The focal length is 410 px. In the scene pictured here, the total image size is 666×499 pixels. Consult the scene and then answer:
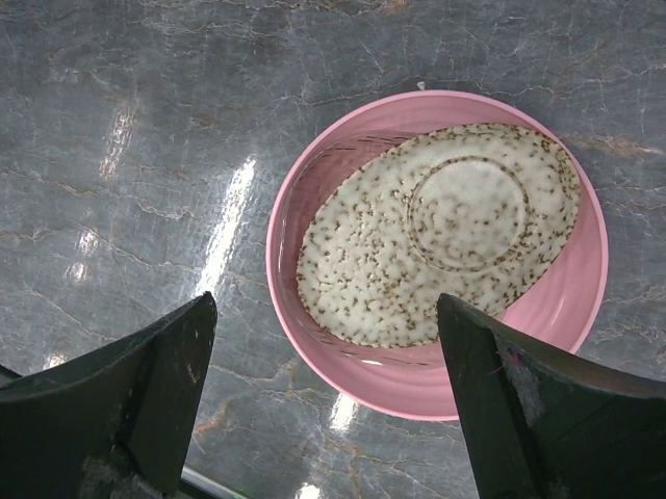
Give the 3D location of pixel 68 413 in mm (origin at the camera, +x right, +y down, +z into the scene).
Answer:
(-43, 27, 66)

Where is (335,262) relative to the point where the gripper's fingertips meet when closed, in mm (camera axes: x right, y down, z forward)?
(5, -13, 116)

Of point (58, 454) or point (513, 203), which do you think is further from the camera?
point (513, 203)

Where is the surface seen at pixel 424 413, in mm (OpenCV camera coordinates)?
(58, 102, 253)

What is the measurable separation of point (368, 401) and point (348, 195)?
0.428 ft

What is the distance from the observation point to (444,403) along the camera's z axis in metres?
0.26

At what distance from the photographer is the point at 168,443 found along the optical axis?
0.11 m

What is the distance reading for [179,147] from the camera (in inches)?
11.59

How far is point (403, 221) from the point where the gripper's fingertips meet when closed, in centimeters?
11.5

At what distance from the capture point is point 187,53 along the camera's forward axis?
11.27 inches

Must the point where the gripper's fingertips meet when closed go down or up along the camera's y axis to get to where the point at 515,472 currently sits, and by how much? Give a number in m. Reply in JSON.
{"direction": "down", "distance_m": 0.028}

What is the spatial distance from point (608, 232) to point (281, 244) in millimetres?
204

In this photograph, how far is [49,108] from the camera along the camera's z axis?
310 millimetres

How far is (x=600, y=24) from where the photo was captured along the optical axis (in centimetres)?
23.9

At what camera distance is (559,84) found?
246mm

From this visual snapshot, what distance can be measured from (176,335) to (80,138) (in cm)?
26.9

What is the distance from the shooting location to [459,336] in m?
0.12

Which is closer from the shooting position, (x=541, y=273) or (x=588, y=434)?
(x=588, y=434)

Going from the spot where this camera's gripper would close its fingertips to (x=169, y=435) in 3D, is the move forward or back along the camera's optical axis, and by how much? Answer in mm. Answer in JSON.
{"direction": "back", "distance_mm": 42}

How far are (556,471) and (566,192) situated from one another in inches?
6.78

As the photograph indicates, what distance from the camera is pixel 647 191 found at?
0.24m

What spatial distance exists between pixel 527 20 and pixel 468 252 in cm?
14.7

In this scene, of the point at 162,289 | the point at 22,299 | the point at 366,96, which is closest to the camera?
the point at 366,96

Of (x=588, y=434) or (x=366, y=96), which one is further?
(x=366, y=96)

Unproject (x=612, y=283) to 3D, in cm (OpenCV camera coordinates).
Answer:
(17.6, 2.1, 25.2)

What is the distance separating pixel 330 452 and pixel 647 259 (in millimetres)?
247

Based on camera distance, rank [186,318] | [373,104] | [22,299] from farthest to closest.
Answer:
[22,299]
[373,104]
[186,318]
